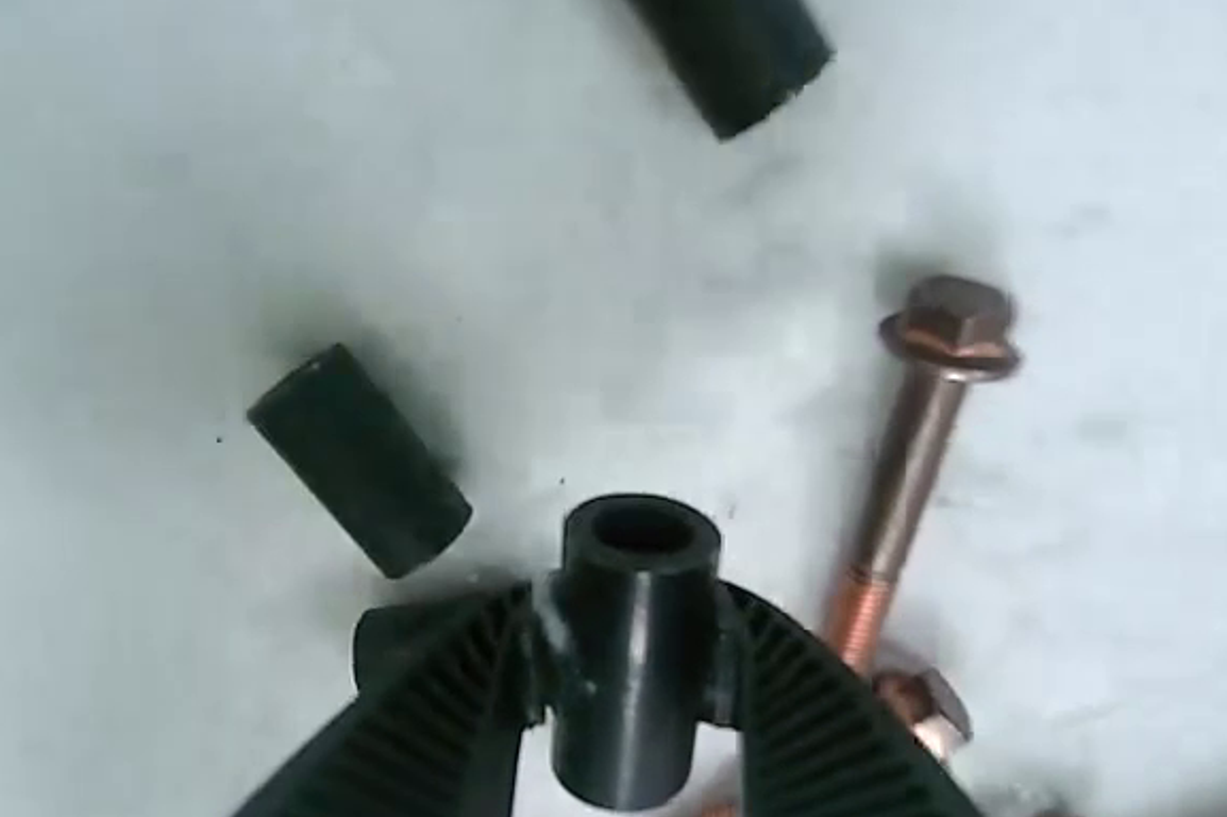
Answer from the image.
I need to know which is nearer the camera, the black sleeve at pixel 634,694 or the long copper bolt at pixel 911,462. the black sleeve
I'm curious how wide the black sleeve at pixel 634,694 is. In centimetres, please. 2.2 cm
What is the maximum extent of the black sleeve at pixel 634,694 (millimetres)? 42 mm
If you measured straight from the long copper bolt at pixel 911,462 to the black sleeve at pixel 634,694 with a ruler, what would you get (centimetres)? 5.7 cm
